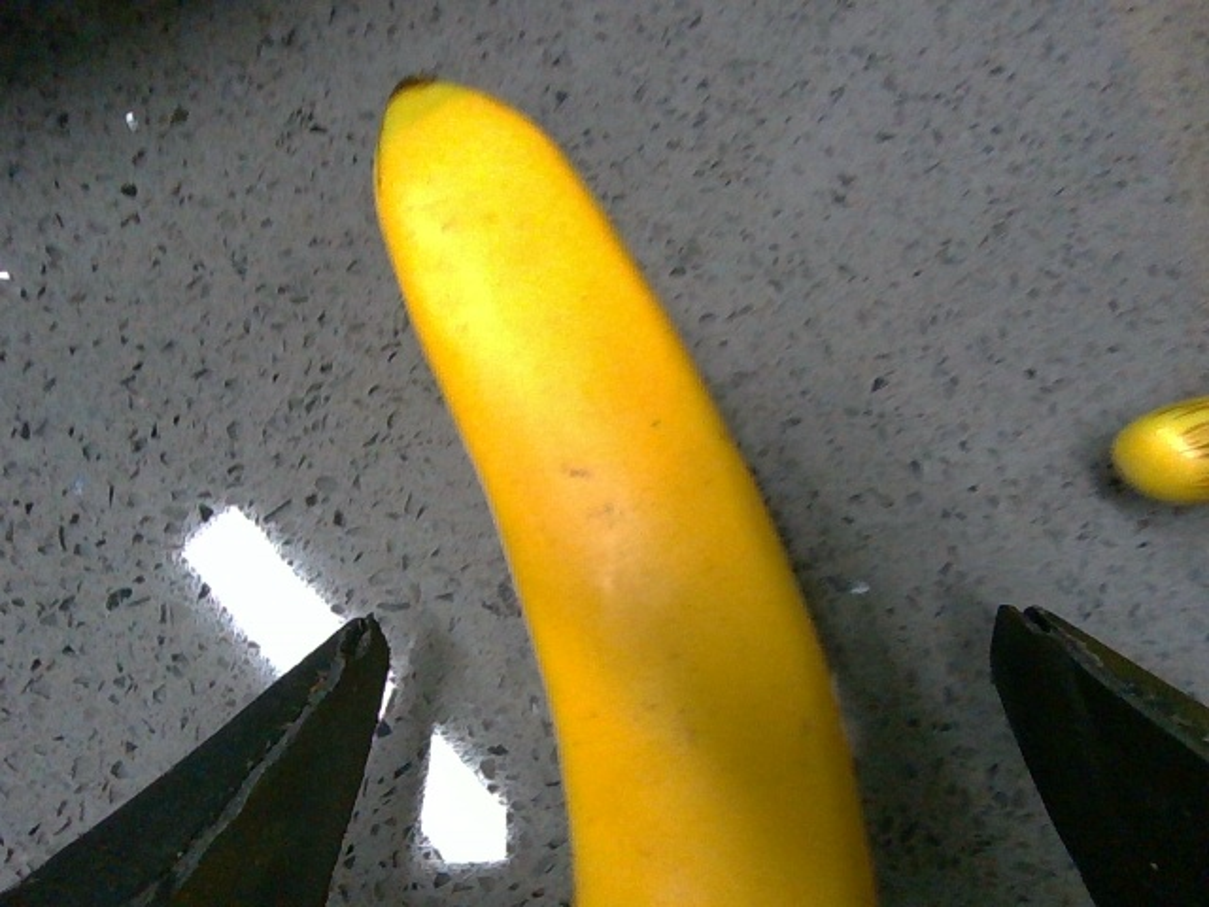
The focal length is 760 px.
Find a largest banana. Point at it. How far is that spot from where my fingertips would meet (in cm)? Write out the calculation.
Where the fingertips would meet: at (664, 631), depth ≈ 10.0 cm
Largest banana: at (703, 751), depth ≈ 8.2 cm
Forward = object depth − fingertip depth = 8.2 − 10.0 = -1.8 cm
Right of the fingertips ≈ 0.3 cm
Down from the fingertips ≈ 0.9 cm
Total distance = √(forward² + right² + down²) = √((-1.8)² + 0.3² + 0.9²) = 2.0 cm
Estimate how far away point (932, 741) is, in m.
0.120
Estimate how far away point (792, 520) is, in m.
0.128
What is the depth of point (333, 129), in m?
0.143
